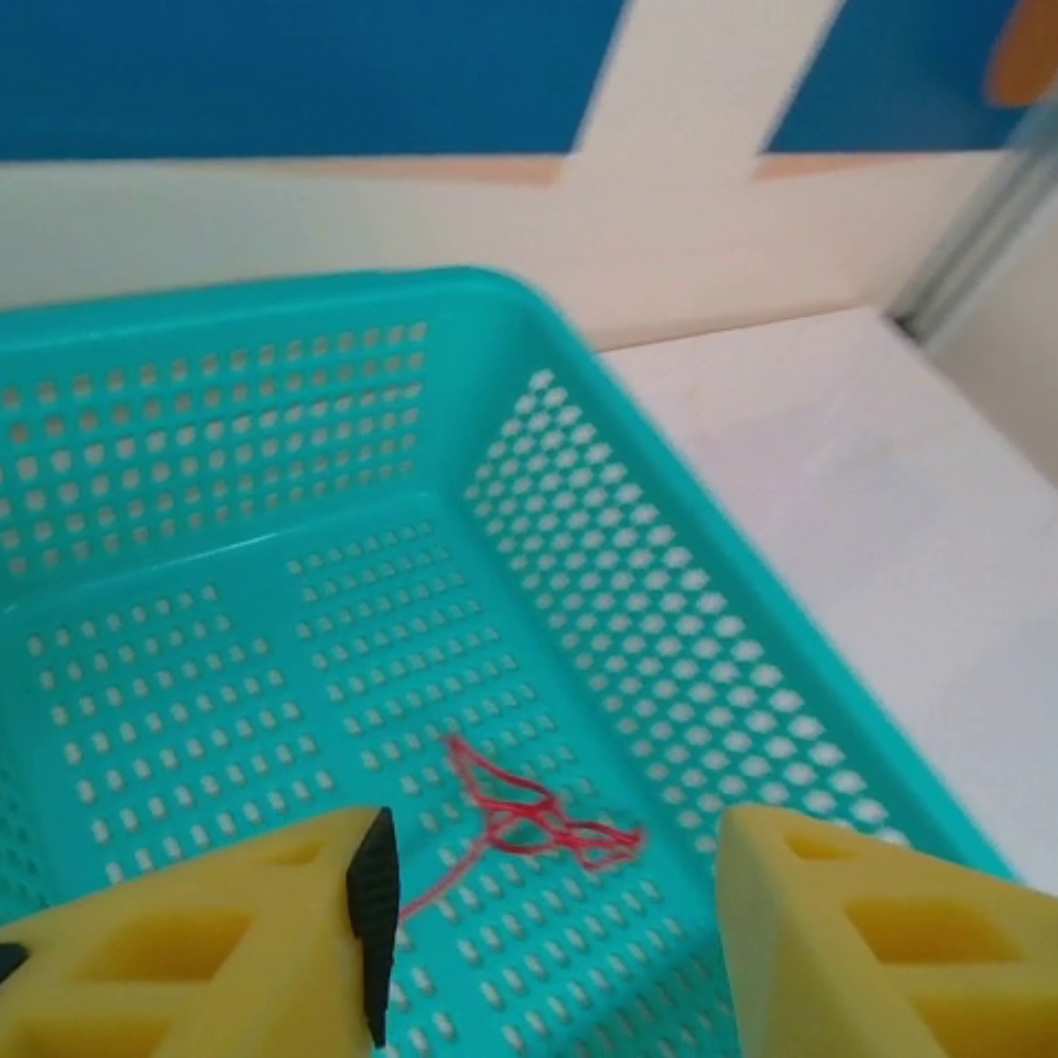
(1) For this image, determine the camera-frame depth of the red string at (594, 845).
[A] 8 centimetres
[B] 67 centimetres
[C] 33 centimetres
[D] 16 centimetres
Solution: C
